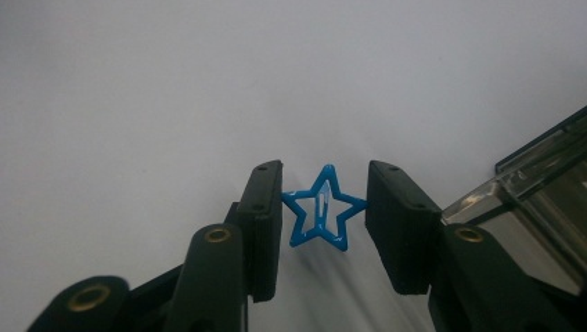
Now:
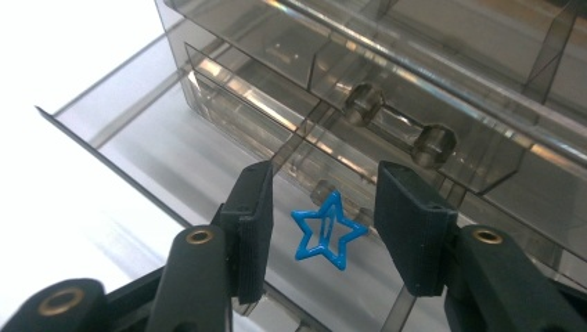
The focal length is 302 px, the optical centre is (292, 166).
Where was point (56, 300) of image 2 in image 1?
on the gripper
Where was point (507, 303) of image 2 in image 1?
on the gripper
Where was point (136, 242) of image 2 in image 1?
out of view
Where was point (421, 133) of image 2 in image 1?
moved
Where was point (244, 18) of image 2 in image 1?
out of view
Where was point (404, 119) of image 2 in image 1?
out of view
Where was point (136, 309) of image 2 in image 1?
on the gripper
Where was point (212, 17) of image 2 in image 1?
out of view
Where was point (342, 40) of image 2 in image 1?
out of view
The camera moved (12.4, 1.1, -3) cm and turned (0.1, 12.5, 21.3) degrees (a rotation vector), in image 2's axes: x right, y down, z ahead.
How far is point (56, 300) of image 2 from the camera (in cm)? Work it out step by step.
Match in image 1: it moves with the camera, so can't triangulate
Estimated depth ≈ 5.1 cm
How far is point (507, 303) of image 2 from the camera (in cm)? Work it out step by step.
Match in image 1: it moves with the camera, so can't triangulate
Estimated depth ≈ 4.7 cm
